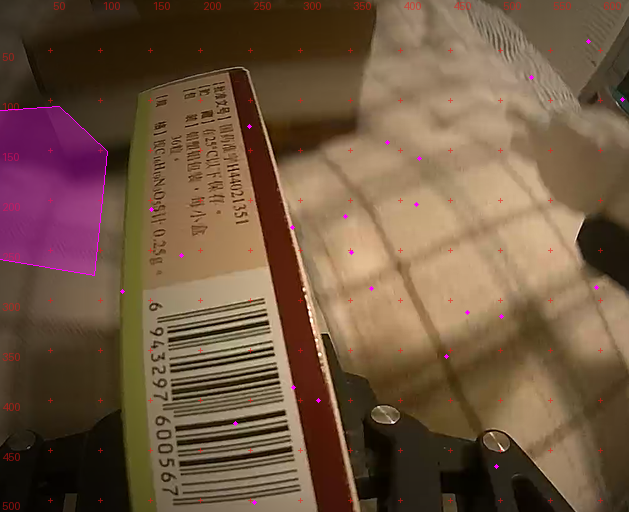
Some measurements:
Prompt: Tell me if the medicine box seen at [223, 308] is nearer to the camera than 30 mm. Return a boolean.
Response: False

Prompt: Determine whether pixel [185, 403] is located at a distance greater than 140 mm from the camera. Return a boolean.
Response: False

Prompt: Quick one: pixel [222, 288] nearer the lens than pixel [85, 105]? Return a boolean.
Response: True

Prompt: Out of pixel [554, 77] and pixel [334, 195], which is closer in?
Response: Pixel [334, 195]

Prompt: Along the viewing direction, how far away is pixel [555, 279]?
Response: 162 mm

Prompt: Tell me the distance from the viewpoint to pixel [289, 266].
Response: 73 mm

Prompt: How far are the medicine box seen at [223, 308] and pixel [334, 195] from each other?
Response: 164 mm

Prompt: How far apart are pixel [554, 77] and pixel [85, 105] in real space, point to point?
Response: 747 mm

